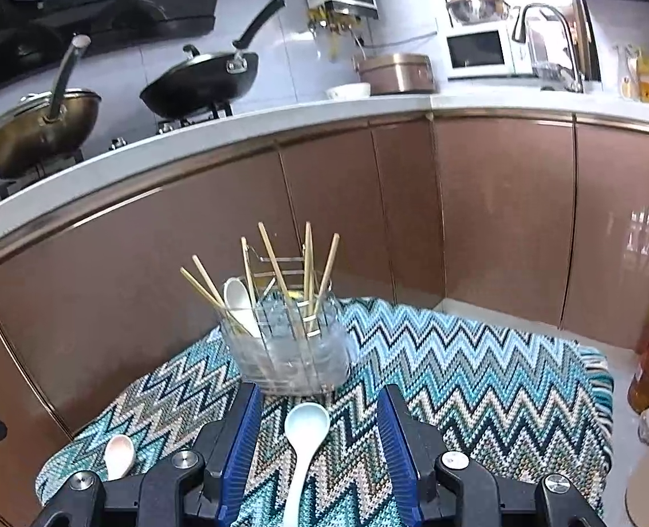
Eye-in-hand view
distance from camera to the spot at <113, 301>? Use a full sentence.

The distance between the lens and the spot at <113, 301> is 0.474 m.

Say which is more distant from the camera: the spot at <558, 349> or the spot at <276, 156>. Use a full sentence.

When the spot at <558, 349> and the spot at <276, 156> are compared by camera distance, the farther is the spot at <276, 156>.

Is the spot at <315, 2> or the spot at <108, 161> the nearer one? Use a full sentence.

Between the spot at <315, 2> and the spot at <108, 161>, the lens is nearest to the spot at <108, 161>.

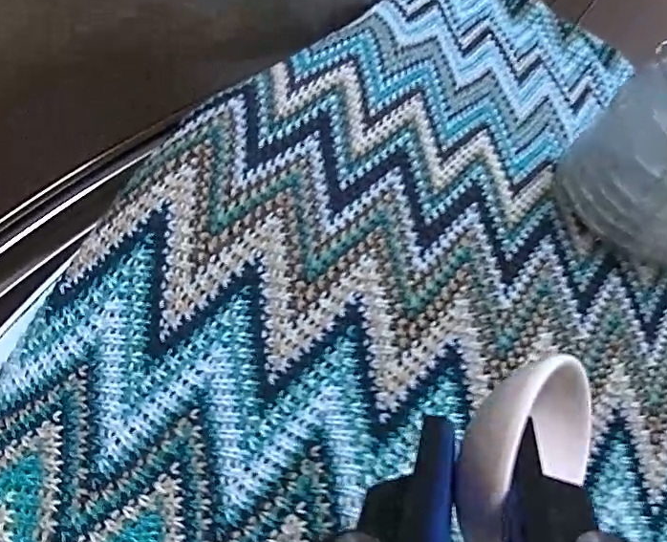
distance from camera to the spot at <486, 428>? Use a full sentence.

The distance between the lens and the spot at <486, 428> is 0.108 m.

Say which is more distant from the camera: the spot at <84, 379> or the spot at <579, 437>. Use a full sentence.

When the spot at <84, 379> and the spot at <579, 437> are compared by camera distance, the farther is the spot at <84, 379>.

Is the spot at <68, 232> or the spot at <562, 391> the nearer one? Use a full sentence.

Between the spot at <68, 232> and the spot at <562, 391>, the lens is nearest to the spot at <562, 391>.

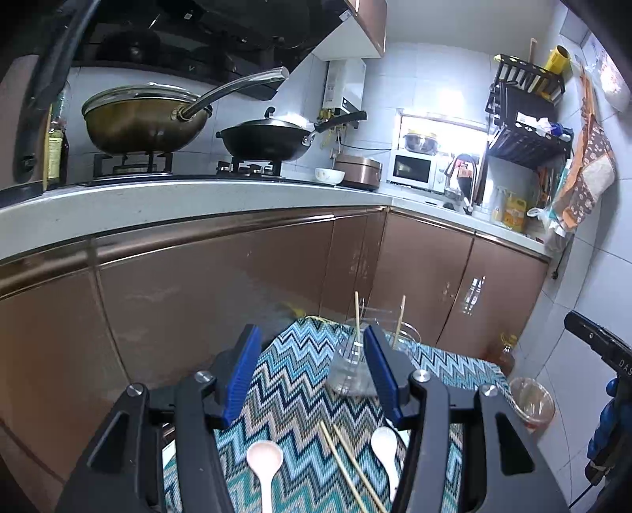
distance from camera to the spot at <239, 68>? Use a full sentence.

The distance between the lens and the spot at <239, 68> is 0.668 m.

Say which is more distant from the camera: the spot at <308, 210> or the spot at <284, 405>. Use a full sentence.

When the spot at <308, 210> and the spot at <284, 405> are compared by camera distance, the farther is the spot at <308, 210>.

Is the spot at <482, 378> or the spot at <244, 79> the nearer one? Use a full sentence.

Between the spot at <482, 378> and the spot at <244, 79>, the lens is nearest to the spot at <244, 79>.

